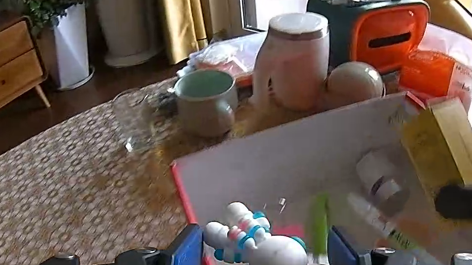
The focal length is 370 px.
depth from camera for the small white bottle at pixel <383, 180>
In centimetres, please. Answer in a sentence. The distance from the camera to the small white bottle at pixel <383, 180> is 39.8 centimetres.
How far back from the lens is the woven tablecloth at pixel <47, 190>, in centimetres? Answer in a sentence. Relative to the camera, the woven tablecloth at pixel <47, 190> sits at a depth of 46.7 centimetres.
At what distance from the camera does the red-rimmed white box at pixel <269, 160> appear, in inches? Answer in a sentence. The camera is separated from the red-rimmed white box at pixel <269, 160> by 15.0 inches.
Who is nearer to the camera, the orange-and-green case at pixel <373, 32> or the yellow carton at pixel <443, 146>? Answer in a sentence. Depth-wise, of the orange-and-green case at pixel <373, 32> and the yellow carton at pixel <443, 146>, the nearer is the yellow carton.
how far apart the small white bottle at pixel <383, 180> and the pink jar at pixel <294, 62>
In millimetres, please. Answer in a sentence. Taking depth into account, the small white bottle at pixel <383, 180> and the pink jar at pixel <294, 62> are 213 millimetres apart.
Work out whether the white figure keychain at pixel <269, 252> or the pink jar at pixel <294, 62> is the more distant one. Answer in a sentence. Of the pair the white figure keychain at pixel <269, 252> and the pink jar at pixel <294, 62>, the one farther out is the pink jar.
